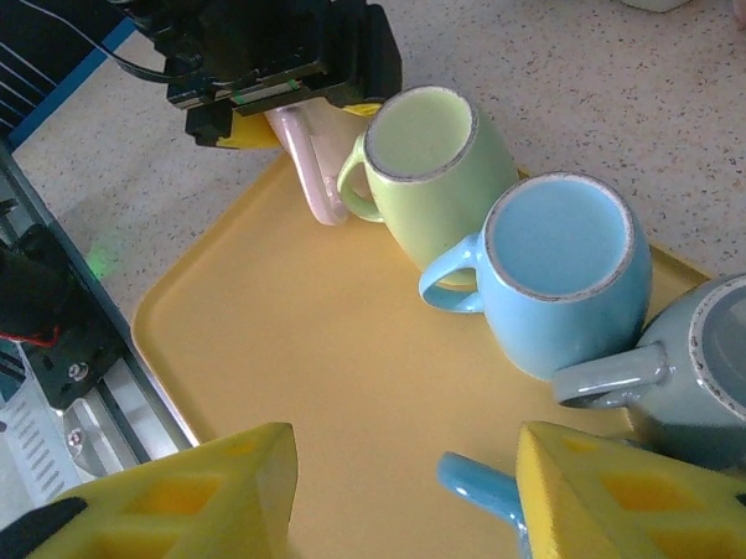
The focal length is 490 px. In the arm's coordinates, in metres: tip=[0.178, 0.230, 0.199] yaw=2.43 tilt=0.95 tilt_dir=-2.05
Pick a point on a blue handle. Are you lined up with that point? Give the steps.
Blue handle: pixel (477, 482)
Where the gripper would land if lowered vertically: (494, 474)
Gap right in the picture ≈ -0.007 m
Gap up in the picture ≈ -0.002 m
Picture right, in the arm's axes = (cos(yaw), sin(yaw)) = (cos(2.43), sin(2.43)) = (-0.757, 0.653)
Picture up, in the arm's axes = (-sin(yaw), cos(yaw)) = (-0.653, -0.757)
Move = gap right × picture right + gap up × picture up = -0.007 × (-0.757, 0.653) + (-0.002) × (-0.653, -0.757) = (0.007, -0.003) m
Goal = tip + move = (0.178, 0.230) + (0.007, -0.003) = (0.185, 0.227) m
Distance to move = √(0.007² + (-0.003)²) = 0.008 m
Lined up (within 0.02 m)? 0.008 < 0.02, so yes
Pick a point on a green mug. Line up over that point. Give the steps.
Green mug: pixel (435, 169)
Where the gripper would land if lowered vertically: (494, 474)
Gap right in the picture ≈ -0.010 m
Gap up in the picture ≈ 0.127 m
Picture right, in the arm's axes = (cos(yaw), sin(yaw)) = (cos(2.43), sin(2.43)) = (-0.757, 0.653)
Picture up, in the arm's axes = (-sin(yaw), cos(yaw)) = (-0.653, -0.757)
Move = gap right × picture right + gap up × picture up = -0.010 × (-0.757, 0.653) + 0.127 × (-0.653, -0.757) = (-0.075, -0.103) m
Goal = tip + move = (0.178, 0.230) + (-0.075, -0.103) = (0.103, 0.127) m
Distance to move = √((-0.075)² + (-0.103)²) = 0.127 m
Lined up before the move (within 0.02 m)? 0.127 ≥ 0.02, so no
